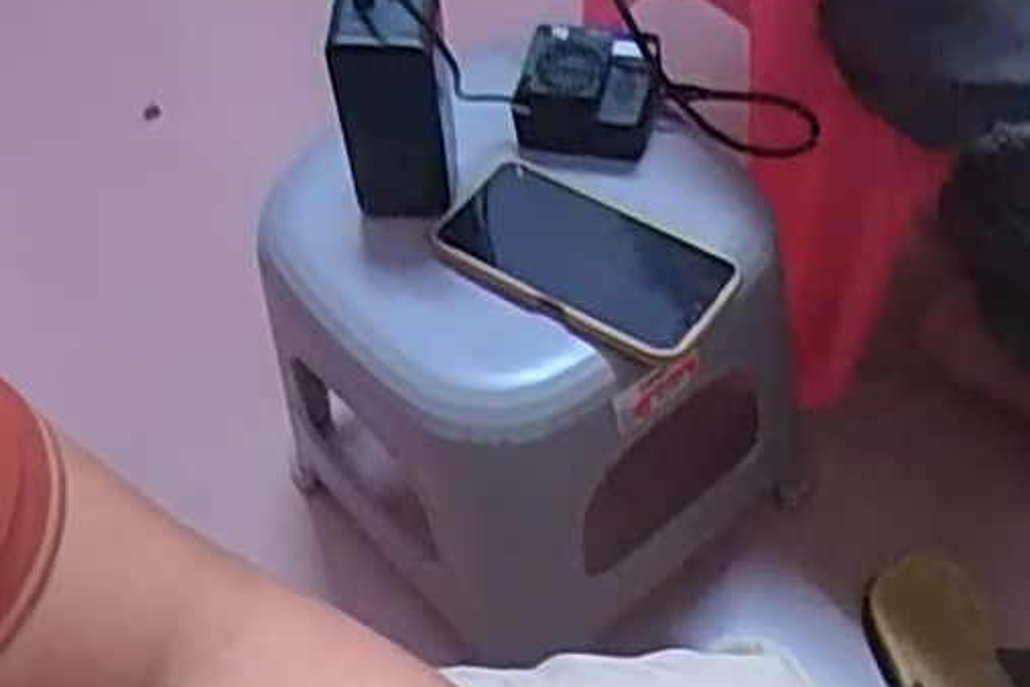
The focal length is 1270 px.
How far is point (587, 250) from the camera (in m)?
0.701
